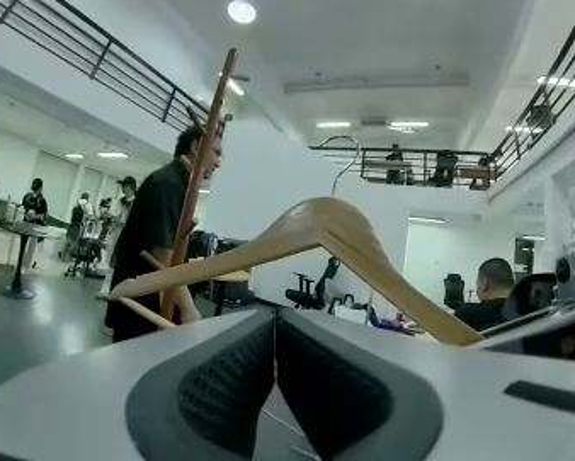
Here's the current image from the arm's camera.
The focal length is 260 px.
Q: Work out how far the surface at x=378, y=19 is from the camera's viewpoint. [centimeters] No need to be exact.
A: approximately 437 centimeters
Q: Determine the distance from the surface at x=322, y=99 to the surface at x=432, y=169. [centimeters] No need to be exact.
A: approximately 408 centimeters
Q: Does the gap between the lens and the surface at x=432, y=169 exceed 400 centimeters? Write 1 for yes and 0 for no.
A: 1
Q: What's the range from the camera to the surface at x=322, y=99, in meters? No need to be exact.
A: approximately 7.63 meters
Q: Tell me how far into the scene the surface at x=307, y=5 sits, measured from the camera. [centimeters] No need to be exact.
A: approximately 430 centimeters
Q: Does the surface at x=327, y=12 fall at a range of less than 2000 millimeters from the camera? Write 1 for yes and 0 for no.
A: 0
